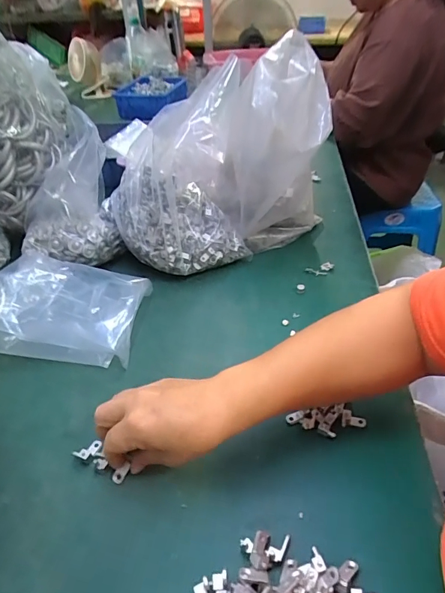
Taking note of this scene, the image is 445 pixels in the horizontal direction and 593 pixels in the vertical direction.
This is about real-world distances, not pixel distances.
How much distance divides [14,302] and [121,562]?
33.5 centimetres

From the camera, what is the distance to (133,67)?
167.9 centimetres

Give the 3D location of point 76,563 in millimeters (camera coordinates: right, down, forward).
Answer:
(-113, 207, 302)

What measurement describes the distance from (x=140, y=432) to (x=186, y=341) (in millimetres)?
193

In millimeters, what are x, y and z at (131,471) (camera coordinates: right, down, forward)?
(-82, 157, 351)

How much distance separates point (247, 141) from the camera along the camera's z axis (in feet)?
1.780

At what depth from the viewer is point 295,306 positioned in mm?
514

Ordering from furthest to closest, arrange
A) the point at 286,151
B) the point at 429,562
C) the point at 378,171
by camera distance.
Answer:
the point at 378,171 → the point at 286,151 → the point at 429,562

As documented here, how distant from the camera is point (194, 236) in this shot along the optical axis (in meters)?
0.565

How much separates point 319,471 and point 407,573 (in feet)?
0.300

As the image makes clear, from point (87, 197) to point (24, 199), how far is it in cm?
11.3

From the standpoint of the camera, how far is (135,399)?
31.7 centimetres

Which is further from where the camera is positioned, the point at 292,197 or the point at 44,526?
the point at 292,197

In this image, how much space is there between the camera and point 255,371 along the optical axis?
1.077 ft

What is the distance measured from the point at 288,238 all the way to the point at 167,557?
1.520 feet

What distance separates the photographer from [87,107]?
1497 millimetres

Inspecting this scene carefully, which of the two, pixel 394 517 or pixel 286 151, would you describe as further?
pixel 286 151

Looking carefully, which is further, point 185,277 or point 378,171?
point 378,171

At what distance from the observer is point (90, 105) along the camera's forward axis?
147.1 centimetres

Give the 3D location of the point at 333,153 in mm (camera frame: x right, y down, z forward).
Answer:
(247, -318, 867)

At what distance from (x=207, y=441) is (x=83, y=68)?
157.2 centimetres

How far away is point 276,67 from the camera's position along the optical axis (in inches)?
19.00

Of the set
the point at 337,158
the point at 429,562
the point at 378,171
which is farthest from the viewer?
the point at 378,171
